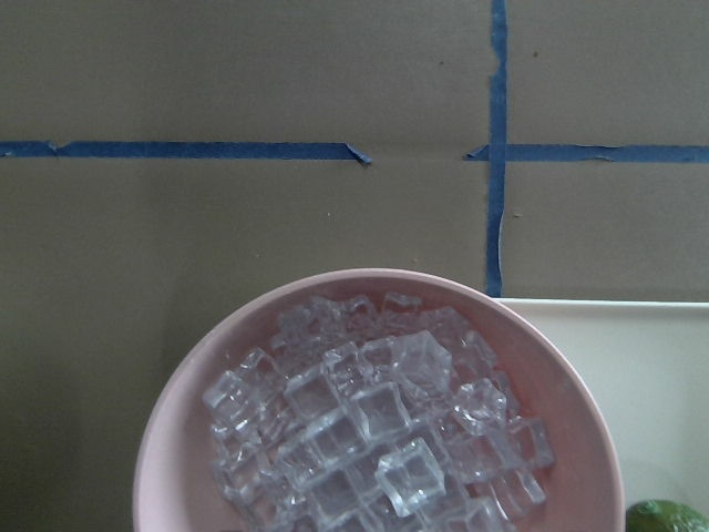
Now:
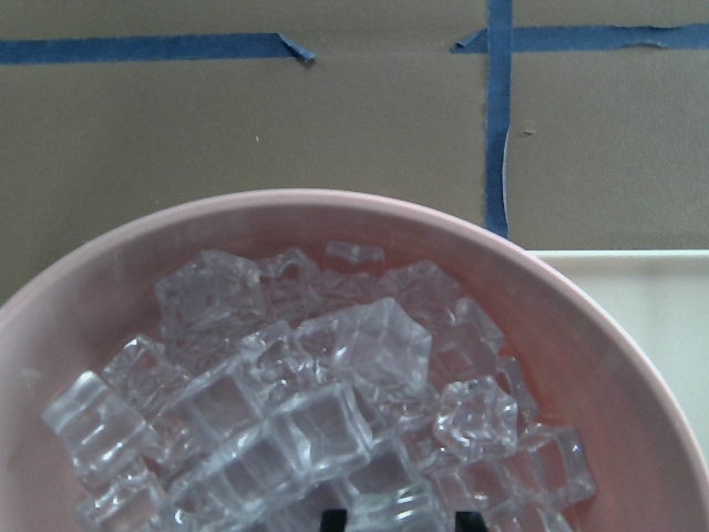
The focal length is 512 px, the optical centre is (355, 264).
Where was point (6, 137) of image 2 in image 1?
[153, 208]
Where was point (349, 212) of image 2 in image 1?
[406, 280]
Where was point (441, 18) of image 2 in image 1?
[458, 137]
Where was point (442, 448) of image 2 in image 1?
[459, 426]
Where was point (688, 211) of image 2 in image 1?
[628, 273]
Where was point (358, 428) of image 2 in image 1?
[403, 411]
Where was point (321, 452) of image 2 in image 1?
[379, 427]
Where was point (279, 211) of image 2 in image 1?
[366, 278]
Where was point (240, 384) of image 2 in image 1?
[328, 381]
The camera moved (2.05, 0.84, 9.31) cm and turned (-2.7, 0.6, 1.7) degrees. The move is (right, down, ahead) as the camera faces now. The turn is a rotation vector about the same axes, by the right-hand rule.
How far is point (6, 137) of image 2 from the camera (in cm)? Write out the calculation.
In image 1: (153, 208)
Lens distortion: small
With the camera's turn undone = (153, 208) rotated by (2.7, -0.6, -1.7) degrees = (144, 189)
Parallax in x = 144 − 6 = 138 px
Pixels from centre = 144 − 355 = -211 px
Depth = (focal length × move right − pixels from centre × move ahead) / parallax = (512 × 2.05 − (-211) × 9.31) / 138 = (1049.6 − (-1964.41)) / 138 = 3014.01 / 138 = 21.8 cm
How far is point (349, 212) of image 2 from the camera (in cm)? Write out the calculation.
In image 1: (406, 280)
Lens distortion: small
With the camera's turn undone = (406, 280) rotated by (2.7, -0.6, -1.7) degrees = (401, 254)
Parallax in x = 401 − 349 = 52 px
Pixels from centre = 401 − 355 = 46 px
Depth = (focal length × move right − pixels from centre × move ahead) / parallax = (512 × 2.05 − 46 × 9.31) / 52 = (1049.6 − 428.26) / 52 = 621.34 / 52 = 11.9 cm
